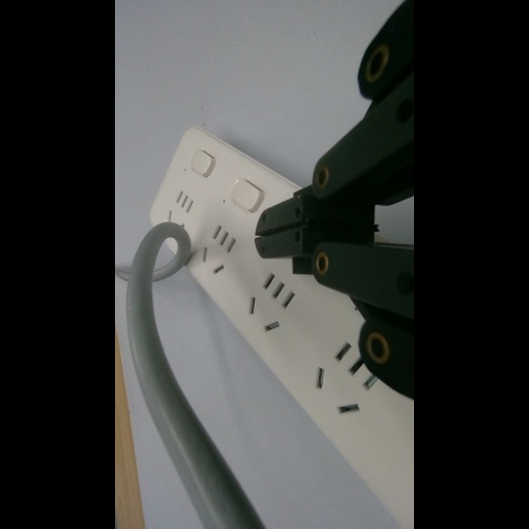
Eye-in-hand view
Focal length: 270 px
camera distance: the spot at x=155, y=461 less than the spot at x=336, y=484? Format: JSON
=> {"value": false}
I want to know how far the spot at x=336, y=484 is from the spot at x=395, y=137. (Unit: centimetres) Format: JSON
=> {"value_cm": 14.8}
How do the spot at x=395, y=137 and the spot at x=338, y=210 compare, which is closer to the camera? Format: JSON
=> {"value": "spot at x=395, y=137"}
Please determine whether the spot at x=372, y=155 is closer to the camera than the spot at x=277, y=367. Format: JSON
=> {"value": true}
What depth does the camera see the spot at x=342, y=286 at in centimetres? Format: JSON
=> {"value_cm": 6.4}
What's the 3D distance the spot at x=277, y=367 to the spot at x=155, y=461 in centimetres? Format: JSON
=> {"value_cm": 16.7}
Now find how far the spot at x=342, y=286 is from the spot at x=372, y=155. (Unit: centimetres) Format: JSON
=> {"value_cm": 2.9}
